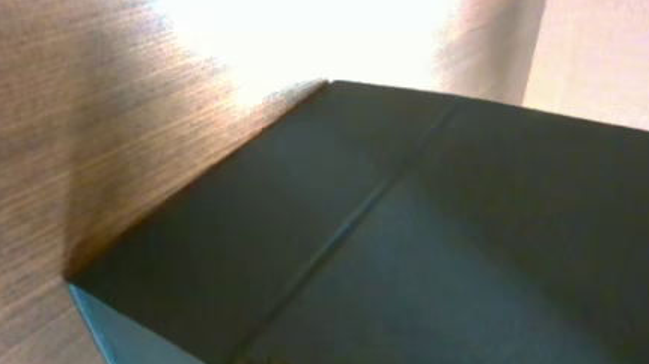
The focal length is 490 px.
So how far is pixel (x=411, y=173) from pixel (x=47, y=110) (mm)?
145

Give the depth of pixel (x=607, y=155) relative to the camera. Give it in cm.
21.9

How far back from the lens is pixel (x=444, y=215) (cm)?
19.3

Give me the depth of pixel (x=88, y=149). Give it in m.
0.168

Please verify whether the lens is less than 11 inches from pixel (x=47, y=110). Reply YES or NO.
YES

